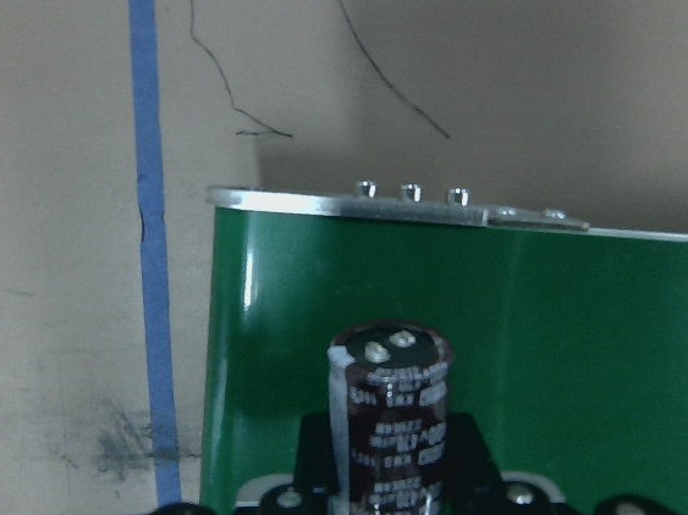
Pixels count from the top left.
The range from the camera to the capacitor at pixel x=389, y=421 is 13.0 cm.
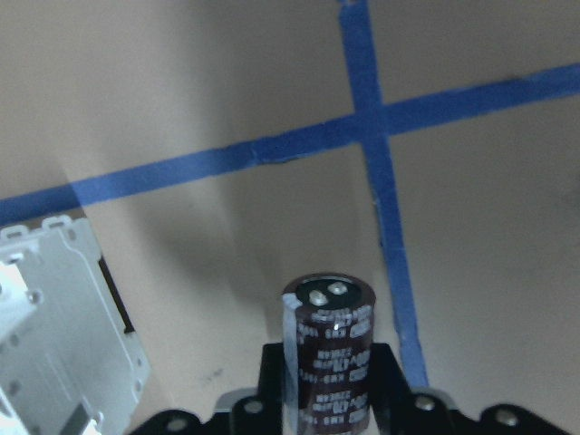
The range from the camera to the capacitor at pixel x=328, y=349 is 12.9 cm.
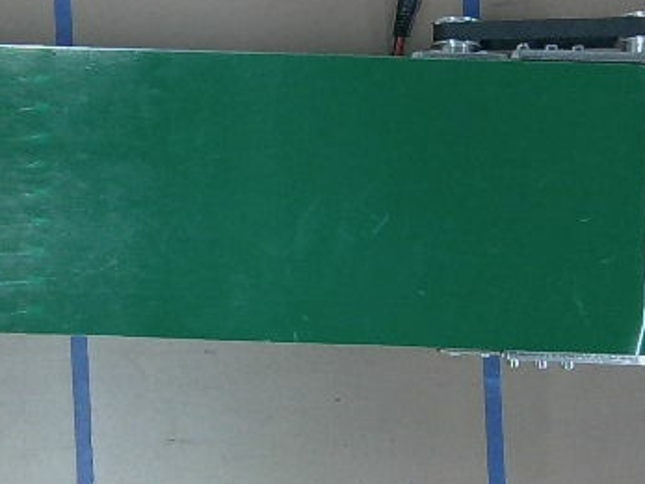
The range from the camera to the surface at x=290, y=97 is 44.9 cm.
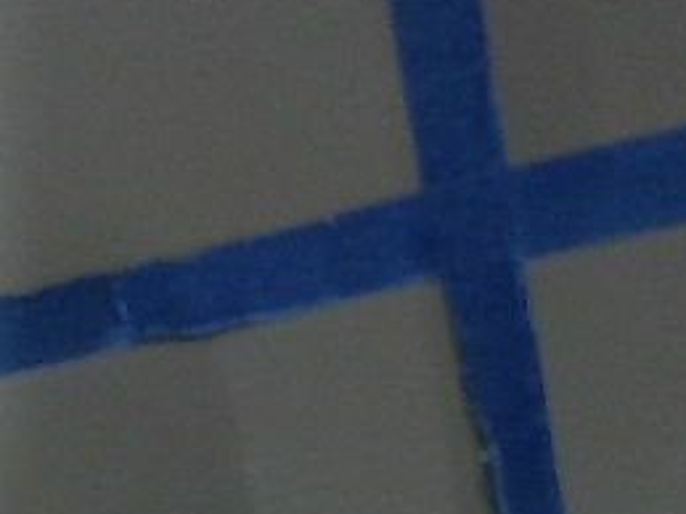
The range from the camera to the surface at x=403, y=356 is 15.0 cm.
